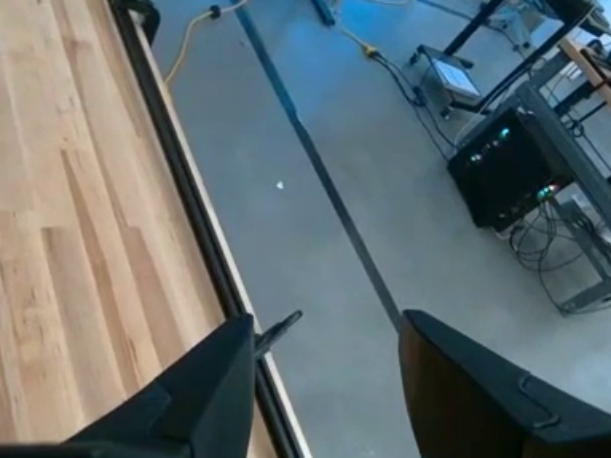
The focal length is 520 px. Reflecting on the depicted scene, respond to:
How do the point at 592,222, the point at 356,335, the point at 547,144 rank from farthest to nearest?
the point at 592,222 > the point at 547,144 > the point at 356,335

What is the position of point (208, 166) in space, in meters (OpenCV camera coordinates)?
(-0.400, -0.253, 2.103)

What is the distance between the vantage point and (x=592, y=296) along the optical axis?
2.92 meters

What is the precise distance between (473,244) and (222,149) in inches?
58.95

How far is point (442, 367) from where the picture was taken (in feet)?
0.27

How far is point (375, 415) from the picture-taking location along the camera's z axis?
6.027 feet

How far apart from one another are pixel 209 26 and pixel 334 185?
1.09 meters

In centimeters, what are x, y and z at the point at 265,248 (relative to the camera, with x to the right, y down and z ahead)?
(-15.8, 7.6, 201.4)

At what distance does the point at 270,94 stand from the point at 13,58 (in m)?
2.07

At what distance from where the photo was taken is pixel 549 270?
3168 mm

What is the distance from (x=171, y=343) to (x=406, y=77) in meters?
3.41

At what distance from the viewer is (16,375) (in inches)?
17.45

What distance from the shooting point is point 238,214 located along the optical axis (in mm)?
2036

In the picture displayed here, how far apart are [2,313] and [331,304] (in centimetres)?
162.8

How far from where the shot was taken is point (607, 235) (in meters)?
3.19

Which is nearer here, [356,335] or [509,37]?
[356,335]

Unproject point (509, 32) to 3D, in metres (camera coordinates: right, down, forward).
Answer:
(1.791, -1.726, 4.694)

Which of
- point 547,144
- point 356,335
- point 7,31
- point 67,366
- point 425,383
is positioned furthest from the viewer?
point 547,144

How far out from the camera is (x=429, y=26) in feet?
14.63

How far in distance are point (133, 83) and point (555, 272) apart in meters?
3.04

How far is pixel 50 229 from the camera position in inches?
21.42

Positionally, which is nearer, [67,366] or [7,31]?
[67,366]
